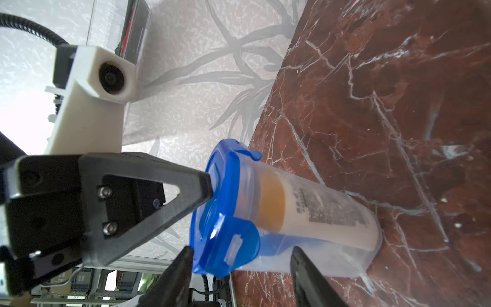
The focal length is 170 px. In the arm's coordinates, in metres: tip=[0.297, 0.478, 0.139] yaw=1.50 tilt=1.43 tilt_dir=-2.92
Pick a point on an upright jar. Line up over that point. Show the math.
Upright jar: at (319, 220)
Spot straight below the gripper: (389, 280)
Error right in the image ≈ 0.011 m, after correcting for the viewing angle (in raw pixels, the point is left of the landing spot)
Error up in the image ≈ 0.025 m
Image right, in the arm's axes = (cos(yaw), sin(yaw)) = (cos(1.50), sin(1.50)) = (0.071, 0.997)
Image up, in the arm's axes = (-sin(yaw), cos(yaw)) = (-0.997, 0.071)
Move = error right × image right + error up × image up = 0.011 × (0.071, 0.997) + 0.025 × (-0.997, 0.071) = (-0.024, 0.013) m
Target = tip + move = (0.297, 0.478) + (-0.024, 0.013) = (0.273, 0.491) m
Distance to move = √((-0.024)² + 0.013²) = 0.027 m
Lined up before moving (within 0.02 m)? 0.027 ≥ 0.02, so no
